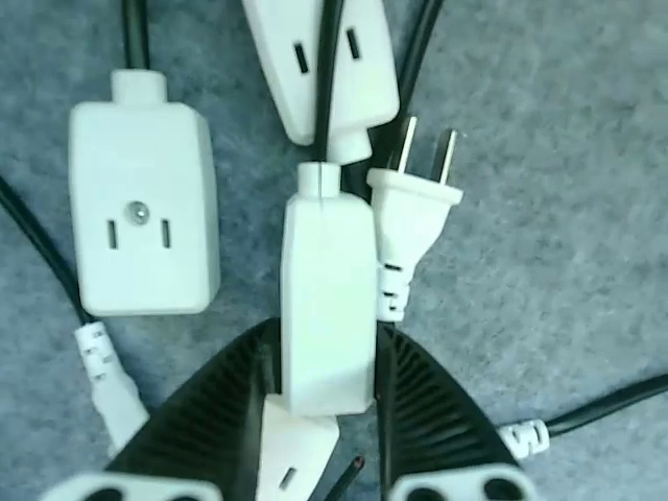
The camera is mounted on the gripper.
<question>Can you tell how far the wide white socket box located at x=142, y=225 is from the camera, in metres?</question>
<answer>0.11 m</answer>
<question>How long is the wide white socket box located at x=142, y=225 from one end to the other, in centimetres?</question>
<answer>6 cm</answer>
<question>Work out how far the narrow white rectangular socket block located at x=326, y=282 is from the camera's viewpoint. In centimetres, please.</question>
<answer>12 cm</answer>
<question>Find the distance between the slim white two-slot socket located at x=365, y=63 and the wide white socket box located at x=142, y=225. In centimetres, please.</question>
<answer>7 cm</answer>
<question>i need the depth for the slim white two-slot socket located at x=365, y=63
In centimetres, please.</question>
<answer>11 cm</answer>
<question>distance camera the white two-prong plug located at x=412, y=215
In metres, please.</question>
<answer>0.12 m</answer>
